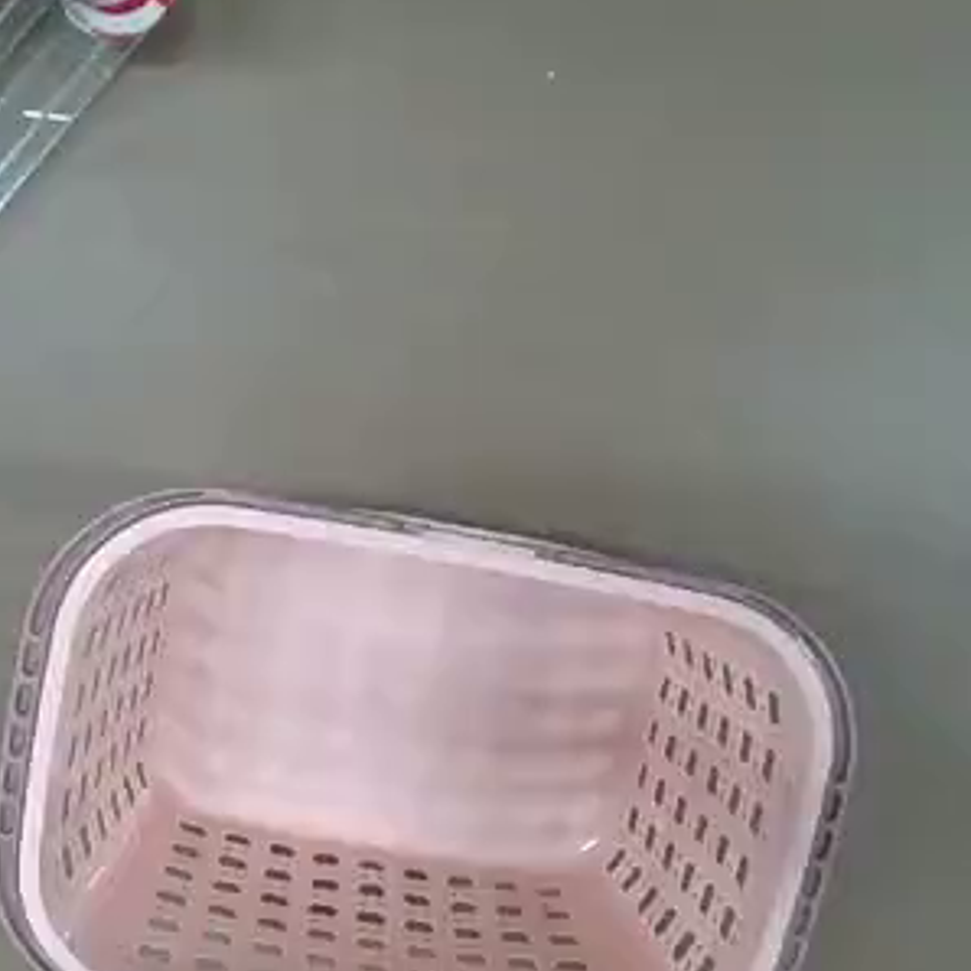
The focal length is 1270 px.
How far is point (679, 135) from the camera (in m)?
0.58
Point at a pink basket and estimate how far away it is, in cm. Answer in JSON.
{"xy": [421, 783], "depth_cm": 62.7}
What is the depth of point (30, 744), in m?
0.45
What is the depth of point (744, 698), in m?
0.51
